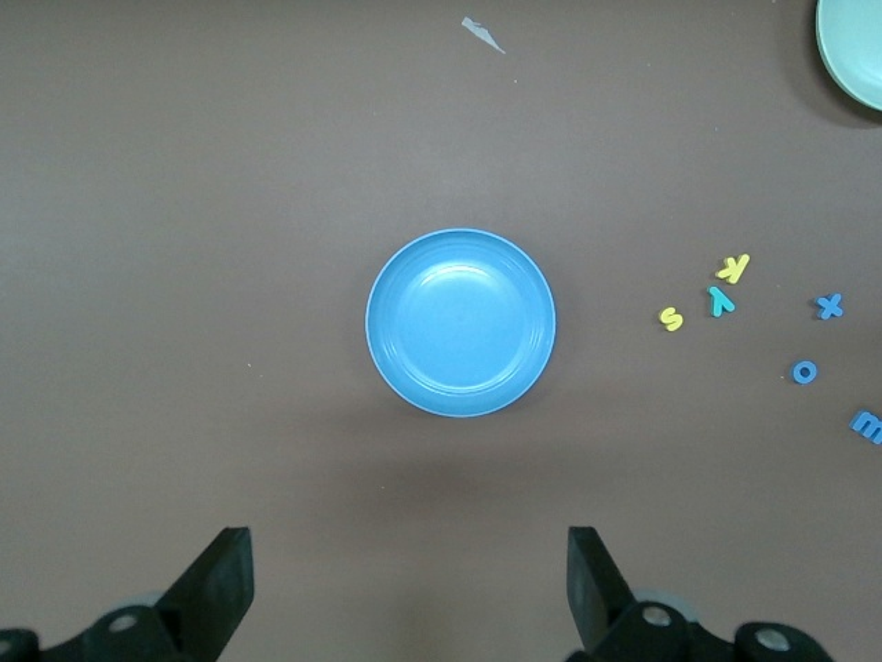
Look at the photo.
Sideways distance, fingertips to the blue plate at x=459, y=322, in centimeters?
Right 2.5 cm.

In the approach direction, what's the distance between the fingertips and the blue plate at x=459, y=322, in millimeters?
Roughly 409 mm.

